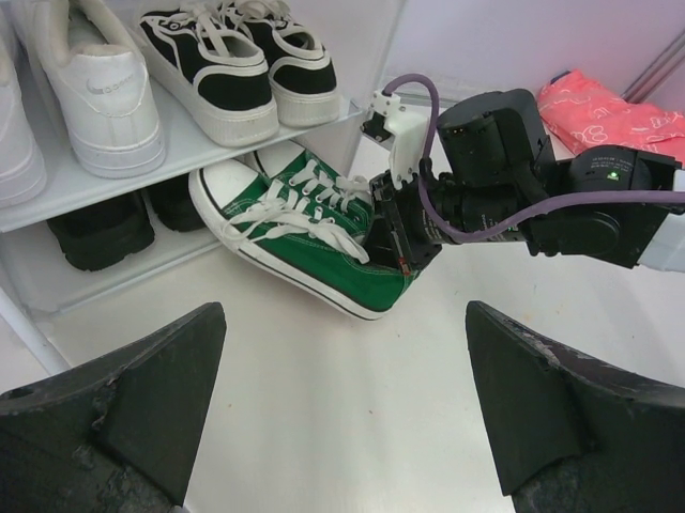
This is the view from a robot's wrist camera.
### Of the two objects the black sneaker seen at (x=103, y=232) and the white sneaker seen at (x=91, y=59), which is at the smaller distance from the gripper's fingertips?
The white sneaker.

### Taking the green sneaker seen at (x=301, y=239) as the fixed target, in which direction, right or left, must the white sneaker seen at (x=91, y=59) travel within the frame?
Right.

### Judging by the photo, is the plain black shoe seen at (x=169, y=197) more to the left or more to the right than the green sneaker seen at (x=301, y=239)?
Left.

